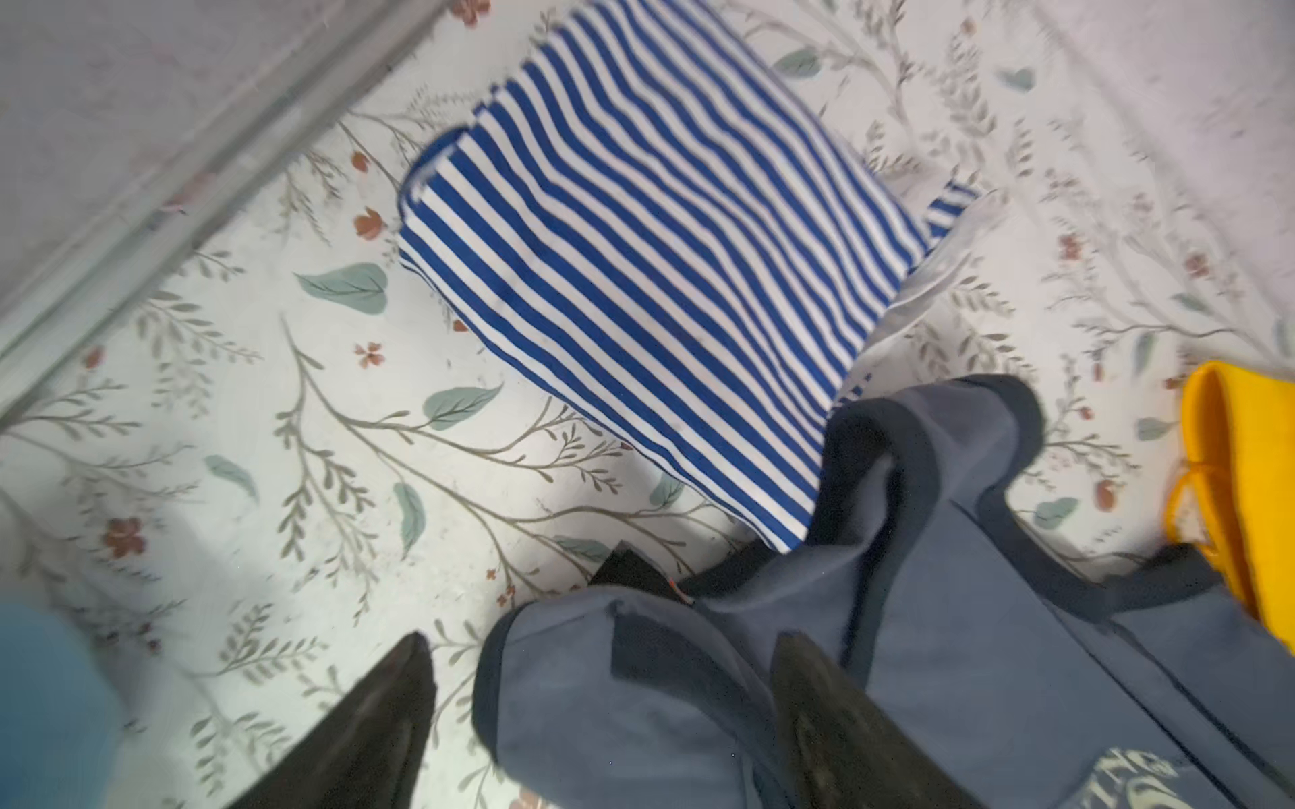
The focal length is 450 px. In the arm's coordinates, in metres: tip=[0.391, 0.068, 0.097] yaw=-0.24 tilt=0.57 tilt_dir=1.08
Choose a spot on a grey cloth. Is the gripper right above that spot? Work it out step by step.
Grey cloth: pixel (1076, 695)
Going straight down, the gripper lands at: (574, 554)
Error right in the image ≈ 0.244 m
Error up in the image ≈ -0.073 m
Image right, in the arm's axes = (cos(yaw), sin(yaw)) = (cos(-0.24), sin(-0.24)) = (0.971, -0.238)
Image up, in the arm's axes = (-sin(yaw), cos(yaw)) = (0.238, 0.971)
Move = error right · image right + error up · image up = 0.244 · (0.971, -0.238) + (-0.073) · (0.238, 0.971) = (0.220, -0.129) m
New position = tip + move = (0.391, 0.068) + (0.220, -0.129) = (0.611, -0.061) m
Distance to move = √(0.220² + (-0.129)²) = 0.255 m
Lined up (within 0.02 m)? 0.255 ≥ 0.02, so no
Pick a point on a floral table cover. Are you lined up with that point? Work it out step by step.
Floral table cover: pixel (290, 481)
Going straight down, the gripper lands at: (574, 554)
Error right in the image ≈ -0.107 m
Error up in the image ≈ 0.030 m
Image right, in the arm's axes = (cos(yaw), sin(yaw)) = (cos(-0.24), sin(-0.24)) = (0.971, -0.238)
Image up, in the arm's axes = (-sin(yaw), cos(yaw)) = (0.238, 0.971)
Move = error right · image right + error up · image up = -0.107 · (0.971, -0.238) + 0.030 · (0.238, 0.971) = (-0.097, 0.055) m
New position = tip + move = (0.391, 0.068) + (-0.097, 0.055) = (0.294, 0.123) m
Distance to move = √((-0.097)² + 0.055²) = 0.112 m
Lined up (within 0.02 m)? 0.112 ≥ 0.02, so no
